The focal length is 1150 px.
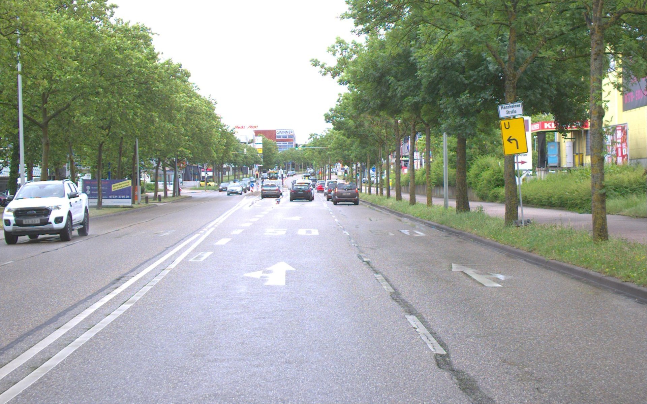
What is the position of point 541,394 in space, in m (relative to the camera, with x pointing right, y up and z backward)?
(1.64, -1.46, -8.63)

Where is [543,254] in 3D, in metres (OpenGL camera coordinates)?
(4.53, -1.14, -23.53)

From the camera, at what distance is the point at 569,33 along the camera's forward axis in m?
29.0

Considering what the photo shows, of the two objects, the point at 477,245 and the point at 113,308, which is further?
the point at 477,245

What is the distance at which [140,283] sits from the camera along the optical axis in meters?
17.3

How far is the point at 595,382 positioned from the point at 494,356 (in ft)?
5.15

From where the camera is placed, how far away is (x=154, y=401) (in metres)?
8.18

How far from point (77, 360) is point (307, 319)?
3833 mm

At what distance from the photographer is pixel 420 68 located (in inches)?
1593

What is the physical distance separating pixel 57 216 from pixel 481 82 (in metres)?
14.1

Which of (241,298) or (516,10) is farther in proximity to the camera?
(516,10)

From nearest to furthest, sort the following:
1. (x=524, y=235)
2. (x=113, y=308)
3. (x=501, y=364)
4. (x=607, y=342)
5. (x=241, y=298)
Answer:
1. (x=501, y=364)
2. (x=607, y=342)
3. (x=113, y=308)
4. (x=241, y=298)
5. (x=524, y=235)

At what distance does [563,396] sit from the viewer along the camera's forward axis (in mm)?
8499

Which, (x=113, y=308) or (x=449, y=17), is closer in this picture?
(x=113, y=308)

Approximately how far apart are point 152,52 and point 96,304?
136ft

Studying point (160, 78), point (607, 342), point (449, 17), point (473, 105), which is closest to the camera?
point (607, 342)

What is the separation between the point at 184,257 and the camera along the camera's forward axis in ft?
77.2

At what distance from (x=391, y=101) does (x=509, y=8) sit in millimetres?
10153

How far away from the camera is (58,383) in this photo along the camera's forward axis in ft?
28.7

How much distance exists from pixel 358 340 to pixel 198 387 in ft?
10.1

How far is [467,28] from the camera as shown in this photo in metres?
31.1

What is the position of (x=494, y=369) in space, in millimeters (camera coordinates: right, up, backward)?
(1465, -1445, -9758)

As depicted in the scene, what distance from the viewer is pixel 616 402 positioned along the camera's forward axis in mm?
8261
